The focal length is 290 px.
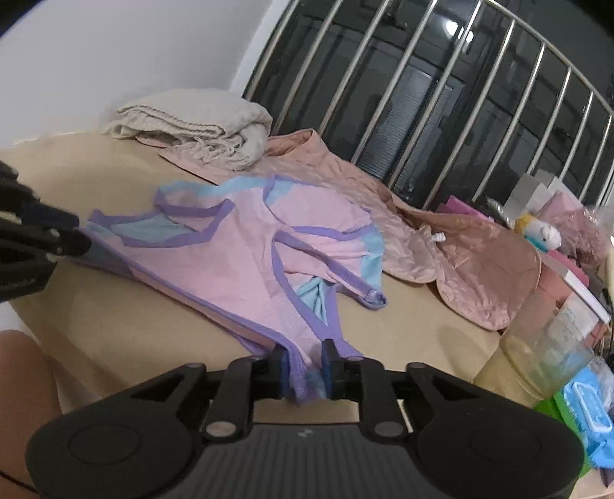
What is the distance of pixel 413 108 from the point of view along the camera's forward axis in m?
0.743

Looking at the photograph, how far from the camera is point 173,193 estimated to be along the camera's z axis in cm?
27.7

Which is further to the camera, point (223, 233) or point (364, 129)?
point (364, 129)

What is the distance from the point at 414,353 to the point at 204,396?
0.210 metres

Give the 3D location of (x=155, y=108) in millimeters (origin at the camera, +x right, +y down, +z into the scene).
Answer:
(-292, -326, 425)

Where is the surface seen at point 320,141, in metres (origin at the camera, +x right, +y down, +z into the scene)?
(0.041, -0.403, 0.782)

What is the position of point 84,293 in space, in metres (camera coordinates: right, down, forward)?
(-0.141, 0.010, 0.141)

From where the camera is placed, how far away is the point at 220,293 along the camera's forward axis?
7.12 inches

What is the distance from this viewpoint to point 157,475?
1.49 inches

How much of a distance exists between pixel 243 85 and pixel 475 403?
1111 mm

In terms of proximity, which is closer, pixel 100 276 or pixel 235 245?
pixel 100 276

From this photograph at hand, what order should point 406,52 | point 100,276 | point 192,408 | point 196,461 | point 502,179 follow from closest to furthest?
1. point 196,461
2. point 192,408
3. point 100,276
4. point 406,52
5. point 502,179

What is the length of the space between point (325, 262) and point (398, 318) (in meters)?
0.095

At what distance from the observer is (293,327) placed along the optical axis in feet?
0.558

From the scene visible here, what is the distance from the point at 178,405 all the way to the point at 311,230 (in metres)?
0.299

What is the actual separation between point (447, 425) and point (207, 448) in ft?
0.171

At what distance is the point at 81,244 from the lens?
5.91 inches

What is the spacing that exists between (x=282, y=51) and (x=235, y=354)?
1.003 metres

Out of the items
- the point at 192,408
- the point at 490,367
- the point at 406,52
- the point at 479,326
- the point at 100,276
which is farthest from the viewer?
the point at 406,52

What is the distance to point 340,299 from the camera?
0.878 ft

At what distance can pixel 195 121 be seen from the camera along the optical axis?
0.438 meters

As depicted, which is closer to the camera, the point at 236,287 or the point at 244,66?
the point at 236,287

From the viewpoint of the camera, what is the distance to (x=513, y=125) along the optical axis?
2.074 feet
